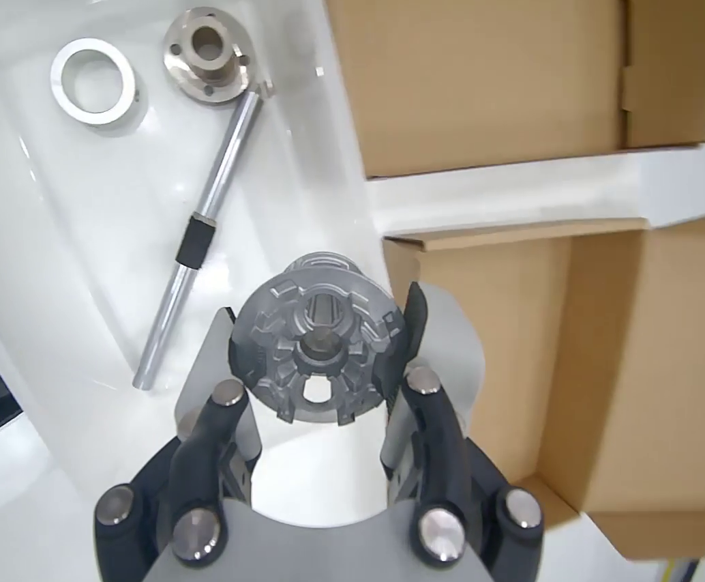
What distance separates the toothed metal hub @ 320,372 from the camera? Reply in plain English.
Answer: The camera is 11.0 centimeters from the toothed metal hub @ 320,372.
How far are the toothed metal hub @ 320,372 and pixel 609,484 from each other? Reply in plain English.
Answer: Roughly 40.9 centimeters.
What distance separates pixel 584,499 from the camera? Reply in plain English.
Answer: The depth is 35.3 centimeters.
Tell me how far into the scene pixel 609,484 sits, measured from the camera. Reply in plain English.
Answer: 34.2 centimeters from the camera.
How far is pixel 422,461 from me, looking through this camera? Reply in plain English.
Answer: I'd say 7.5 centimeters.
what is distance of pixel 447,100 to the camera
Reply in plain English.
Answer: Roughly 26.2 centimeters from the viewpoint.
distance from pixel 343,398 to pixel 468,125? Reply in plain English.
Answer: About 25.6 centimeters, straight-line.
